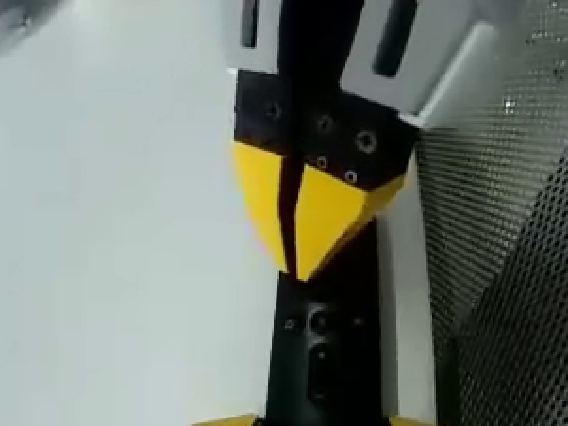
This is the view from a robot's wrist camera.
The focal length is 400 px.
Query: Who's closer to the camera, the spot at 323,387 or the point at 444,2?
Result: The point at 444,2.
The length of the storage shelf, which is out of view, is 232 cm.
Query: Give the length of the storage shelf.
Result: 232 cm
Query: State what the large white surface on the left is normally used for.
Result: Supporting objects placed on it
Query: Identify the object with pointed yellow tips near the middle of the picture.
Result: It is a robot gripper with two fingers.
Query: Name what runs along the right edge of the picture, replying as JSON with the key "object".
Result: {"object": "dark perforated mesh"}
